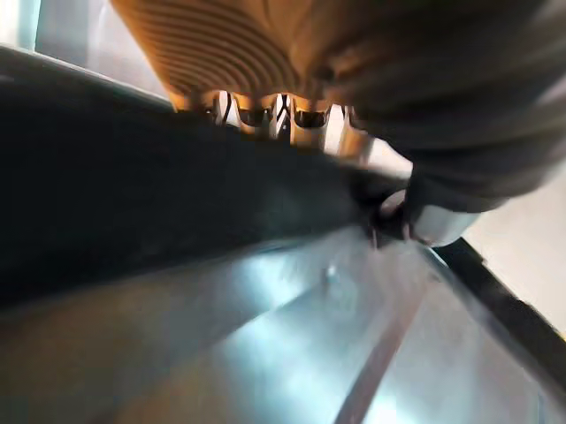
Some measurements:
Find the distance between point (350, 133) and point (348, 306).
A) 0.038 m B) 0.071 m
B)

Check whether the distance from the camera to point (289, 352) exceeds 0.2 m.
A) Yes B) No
B)

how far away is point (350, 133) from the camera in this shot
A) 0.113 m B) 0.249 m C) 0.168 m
A)

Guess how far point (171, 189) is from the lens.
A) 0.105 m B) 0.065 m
B)

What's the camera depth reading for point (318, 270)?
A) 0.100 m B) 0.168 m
A)

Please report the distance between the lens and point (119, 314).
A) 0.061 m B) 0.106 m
A)

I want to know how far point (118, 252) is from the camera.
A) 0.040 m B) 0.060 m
B)

